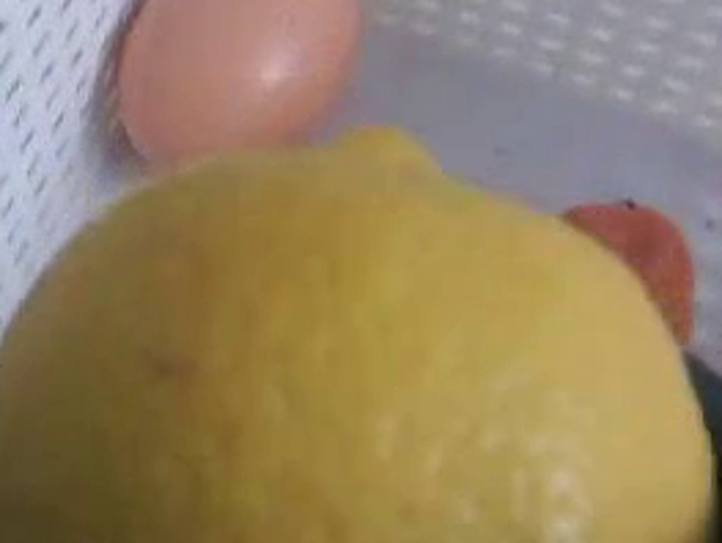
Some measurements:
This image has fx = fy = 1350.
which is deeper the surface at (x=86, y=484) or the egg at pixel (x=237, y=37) the egg at pixel (x=237, y=37)
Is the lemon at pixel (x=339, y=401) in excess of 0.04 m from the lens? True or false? true
